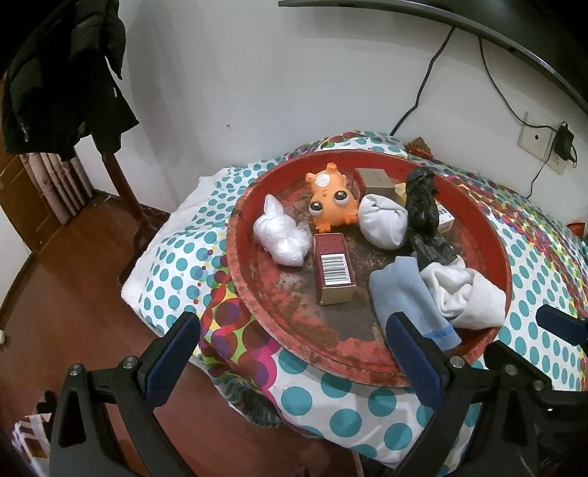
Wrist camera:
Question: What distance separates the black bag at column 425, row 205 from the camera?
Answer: ~190 mm.

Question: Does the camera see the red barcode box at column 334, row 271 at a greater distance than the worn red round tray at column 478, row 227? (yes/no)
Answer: No.

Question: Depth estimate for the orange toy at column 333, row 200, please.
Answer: ~237 mm.

